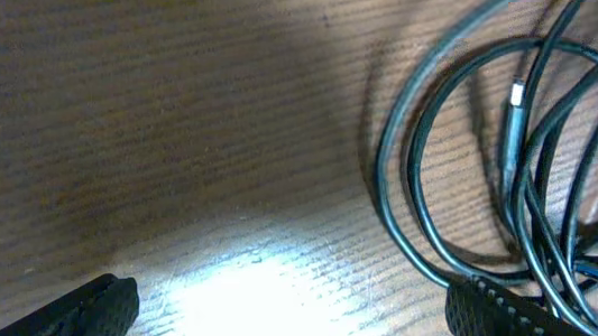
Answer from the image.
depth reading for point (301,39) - 0.119m
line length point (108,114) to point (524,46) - 0.155m
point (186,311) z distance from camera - 0.116m
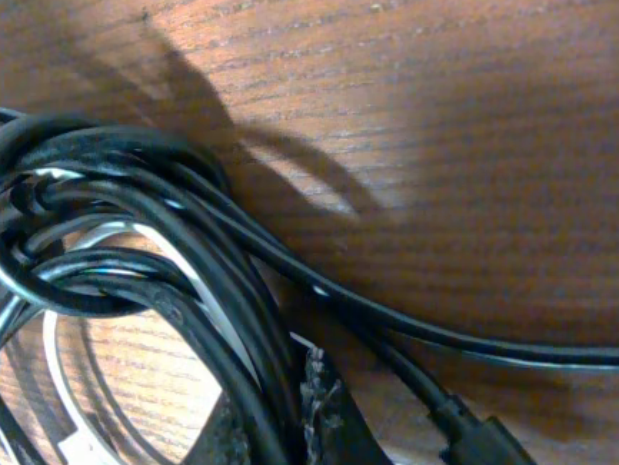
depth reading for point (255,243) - 0.093m
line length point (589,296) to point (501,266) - 0.014m
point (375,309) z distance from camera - 0.088m
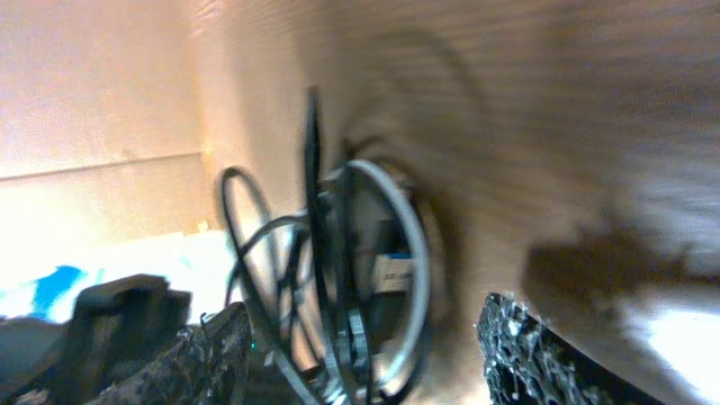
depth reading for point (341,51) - 0.170m
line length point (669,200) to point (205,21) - 0.632m
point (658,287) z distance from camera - 0.069m
